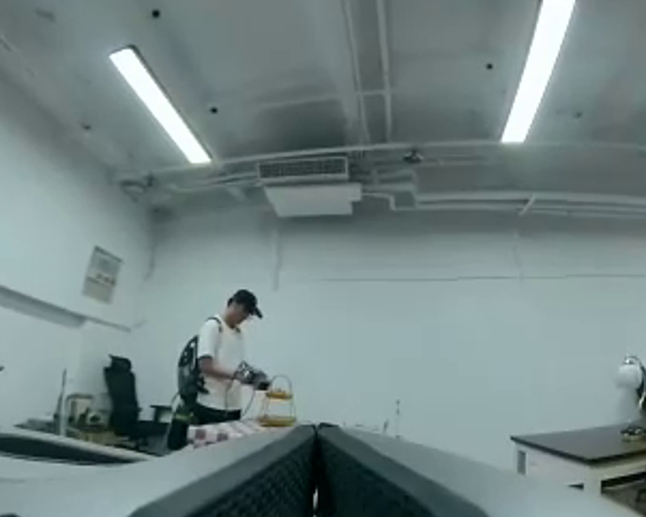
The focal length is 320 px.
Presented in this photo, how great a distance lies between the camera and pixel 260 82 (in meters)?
2.531

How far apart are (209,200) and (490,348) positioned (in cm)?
360.0

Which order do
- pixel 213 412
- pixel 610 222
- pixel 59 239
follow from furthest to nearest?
pixel 610 222 → pixel 59 239 → pixel 213 412

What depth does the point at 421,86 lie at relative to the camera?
2658 mm

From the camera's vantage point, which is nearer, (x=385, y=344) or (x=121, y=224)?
(x=385, y=344)

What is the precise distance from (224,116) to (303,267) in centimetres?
170.6

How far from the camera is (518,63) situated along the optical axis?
2297 mm

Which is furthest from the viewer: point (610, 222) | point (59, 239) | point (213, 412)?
point (610, 222)

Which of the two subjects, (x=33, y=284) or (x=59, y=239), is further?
(x=59, y=239)

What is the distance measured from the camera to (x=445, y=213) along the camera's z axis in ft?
10.952

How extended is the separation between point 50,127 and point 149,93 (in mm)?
1404

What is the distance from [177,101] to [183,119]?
673 millimetres

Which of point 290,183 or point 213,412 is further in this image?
point 290,183

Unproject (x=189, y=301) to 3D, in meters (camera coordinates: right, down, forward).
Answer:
(-1.511, 0.487, 3.500)

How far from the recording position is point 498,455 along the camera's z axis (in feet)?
7.923

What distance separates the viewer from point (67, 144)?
2580mm

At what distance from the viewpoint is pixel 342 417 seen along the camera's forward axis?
281.2 cm

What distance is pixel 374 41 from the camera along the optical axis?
2.227 metres

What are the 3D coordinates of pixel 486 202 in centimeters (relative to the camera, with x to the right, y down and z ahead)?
(153.2, -52.7, 283.1)

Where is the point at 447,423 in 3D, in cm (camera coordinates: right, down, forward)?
(112.2, 148.8, 262.2)

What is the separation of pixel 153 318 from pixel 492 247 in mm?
3838

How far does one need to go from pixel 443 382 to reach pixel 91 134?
392.9 centimetres

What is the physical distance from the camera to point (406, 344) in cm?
294.3
